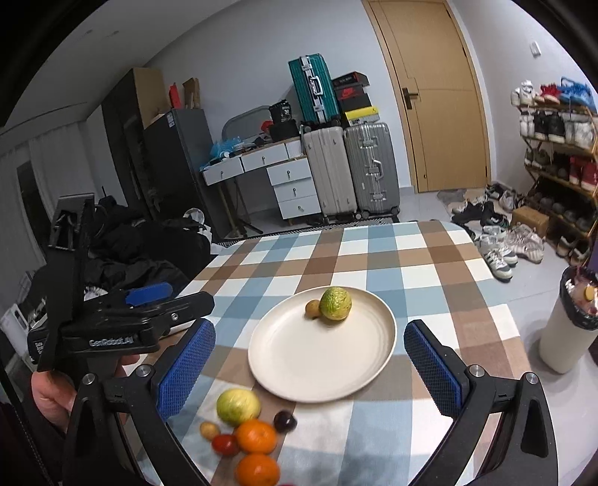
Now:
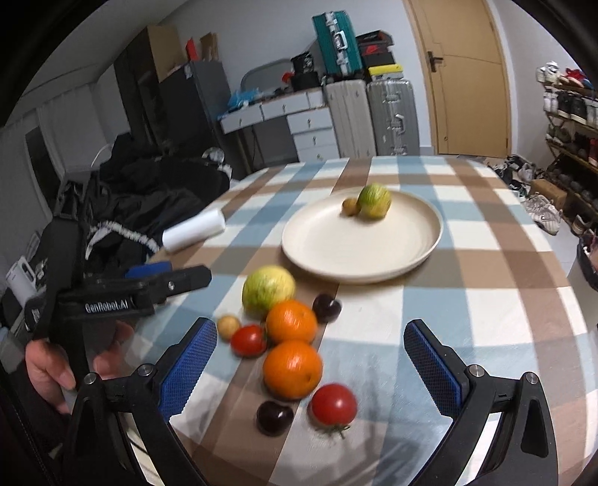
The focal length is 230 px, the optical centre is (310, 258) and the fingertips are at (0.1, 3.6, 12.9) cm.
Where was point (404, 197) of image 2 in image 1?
[365, 296]
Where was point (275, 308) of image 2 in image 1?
[242, 425]
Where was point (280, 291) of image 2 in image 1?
[246, 411]
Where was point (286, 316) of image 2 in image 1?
[250, 435]
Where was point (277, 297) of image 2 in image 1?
[243, 416]
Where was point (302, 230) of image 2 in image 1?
[267, 340]
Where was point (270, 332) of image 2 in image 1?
[239, 444]
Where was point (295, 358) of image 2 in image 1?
[257, 468]
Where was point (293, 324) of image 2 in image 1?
[256, 441]
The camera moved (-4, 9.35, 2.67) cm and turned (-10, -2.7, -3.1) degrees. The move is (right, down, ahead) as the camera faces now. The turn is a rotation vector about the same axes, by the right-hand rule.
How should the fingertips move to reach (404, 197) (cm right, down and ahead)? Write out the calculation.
In image 1: (365, 296)
Lens distortion: too large to triangulate
Depth by eye ≈ 30.9 cm
Right of the camera ≈ 13.8 cm
Down from the camera ≈ -9.0 cm
Offset = (right, down, depth) − fingertips = (13.8, -9.0, 30.9) − (0.1, 3.6, 12.9) = (13.7, -12.6, 18.0) cm
If I closed now, would that point be between the fingertips? no
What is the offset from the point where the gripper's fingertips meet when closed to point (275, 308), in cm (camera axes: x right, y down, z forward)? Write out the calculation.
In image 1: (242, 425)
Lens distortion: too large to triangulate
Depth by eye ≈ 18.1 cm
Right of the camera = (x − centre x) × depth ÷ focal length = (275 − 310) × 18.1 ÷ 230 = -2.8 cm
Down from the camera = (y − centre y) × depth ÷ focal length = (308 − 258) × 18.1 ÷ 230 = 3.9 cm
Offset = (right, down, depth) − fingertips = (-2.8, 3.9, 18.1) − (0.1, 3.6, 12.9) = (-2.9, 0.3, 5.2) cm
If I closed now, would that point be between the fingertips? no
